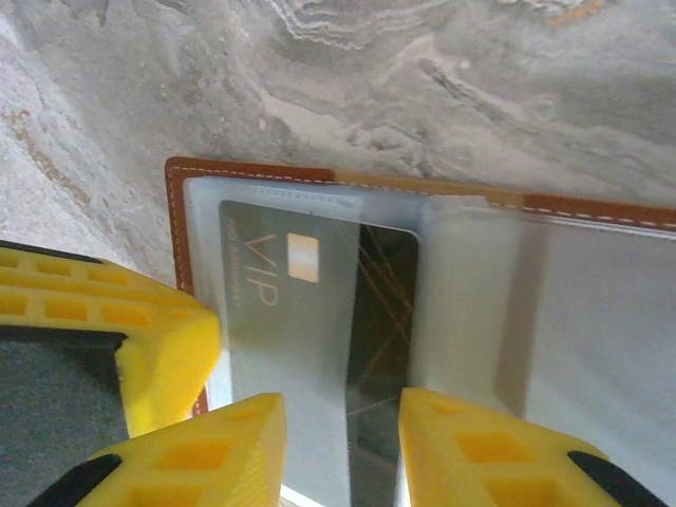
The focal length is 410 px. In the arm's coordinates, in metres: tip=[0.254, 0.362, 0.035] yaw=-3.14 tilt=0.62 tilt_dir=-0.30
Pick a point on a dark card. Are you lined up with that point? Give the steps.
Dark card: at (382, 317)
Spot straight below the gripper: (365, 389)
Error right in the image ≈ 0.004 m
Error up in the image ≈ 0.020 m
Image right, in the arm's axes = (cos(yaw), sin(yaw)) = (cos(-3.14), sin(-3.14)) = (-1.000, -0.002)
Image up, in the arm's axes = (-sin(yaw), cos(yaw)) = (0.002, -1.000)
Move = error right × image right + error up × image up = 0.004 × (-1.000, -0.002) + 0.020 × (0.002, -1.000) = (-0.004, -0.020) m
New position = tip + move = (0.254, 0.362) + (-0.004, -0.020) = (0.250, 0.342) m
Distance to move = √((-0.004)² + (-0.020)²) = 0.02040 m
Lined up (within 0.02 m)? 0.02040 ≥ 0.02, so no
